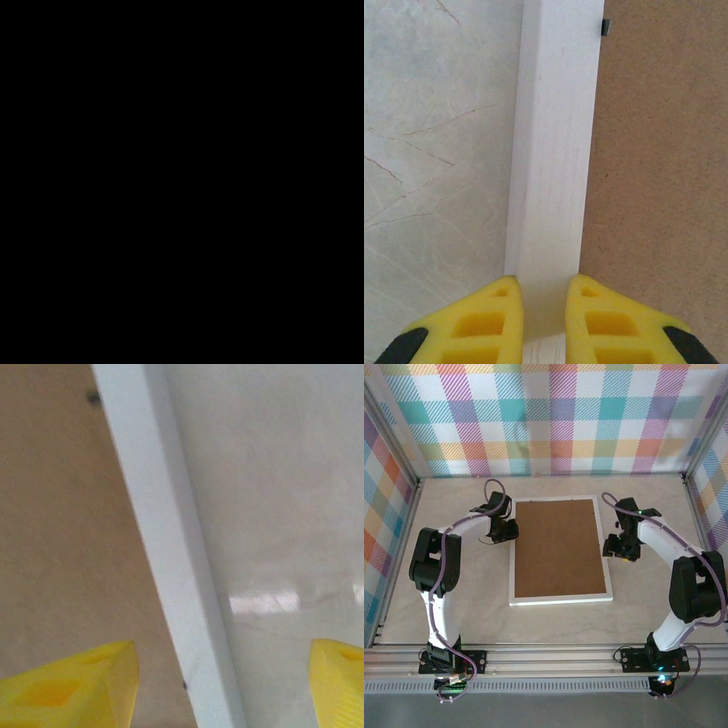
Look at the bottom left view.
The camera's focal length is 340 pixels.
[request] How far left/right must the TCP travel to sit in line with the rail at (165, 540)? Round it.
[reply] 2 centimetres to the left, more or less.
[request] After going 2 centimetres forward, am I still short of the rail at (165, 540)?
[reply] Yes
